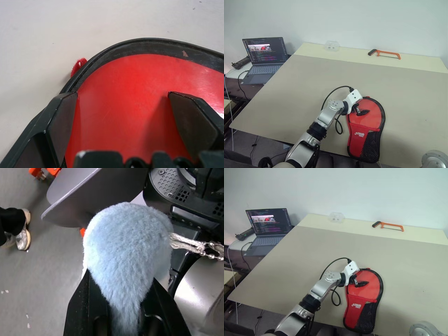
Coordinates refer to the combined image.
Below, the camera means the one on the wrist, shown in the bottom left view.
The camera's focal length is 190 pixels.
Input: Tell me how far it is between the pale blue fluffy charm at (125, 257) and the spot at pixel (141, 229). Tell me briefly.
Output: Somewhere around 1.3 centimeters.
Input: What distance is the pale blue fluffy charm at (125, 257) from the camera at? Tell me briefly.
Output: Close to 6.9 centimeters.
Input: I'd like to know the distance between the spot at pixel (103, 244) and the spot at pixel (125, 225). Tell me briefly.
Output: Around 1.2 centimeters.
